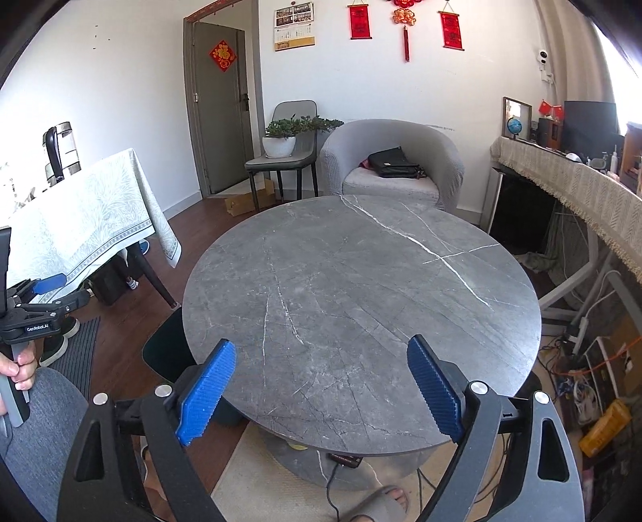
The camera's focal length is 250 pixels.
In this photo, does point (249, 436) lie less than 290 mm from the point the shot was taken from?
A) Yes
B) No
=> B)
Tell me how far into the scene point (442, 115) sits, measured from the camera.
A) 315 mm
B) 1242 mm
C) 625 mm
D) 2467 mm
=> B)
How far from point (290, 114) is point (353, 60)?
A) 367 mm
B) 609 mm
C) 221 mm
=> B)
Relative to the camera, is point (220, 453) farther off than point (290, 114)?
A) Yes
B) No
=> B)
What's the camera depth reading for point (334, 245)?
A) 173 mm
B) 348 mm
C) 245 mm
D) 122 mm
=> B)
Estimate the camera's range to point (353, 60).
A) 5351 mm
B) 570 mm
C) 2536 mm
D) 1202 mm
=> D)
I want to know how far point (369, 363) is from the camera.
A) 191 mm
B) 111 mm
=> A)
